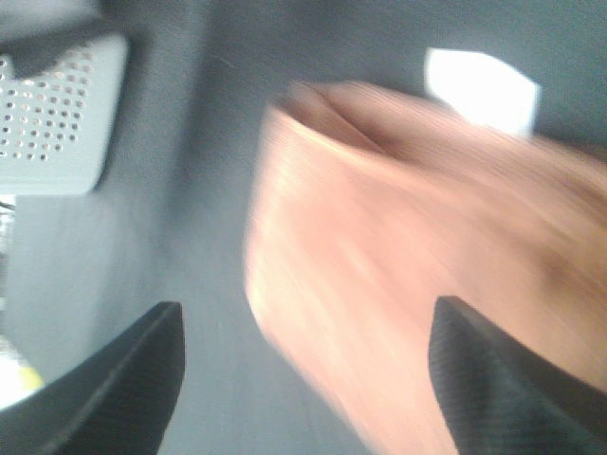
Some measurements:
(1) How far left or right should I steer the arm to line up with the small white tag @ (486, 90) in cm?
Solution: 7.8 centimeters to the right
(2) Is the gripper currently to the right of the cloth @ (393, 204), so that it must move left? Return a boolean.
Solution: false
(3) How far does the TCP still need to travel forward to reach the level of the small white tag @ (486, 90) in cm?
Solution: roughly 10.1 centimeters
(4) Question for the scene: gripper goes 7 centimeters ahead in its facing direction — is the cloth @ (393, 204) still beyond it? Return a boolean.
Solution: true
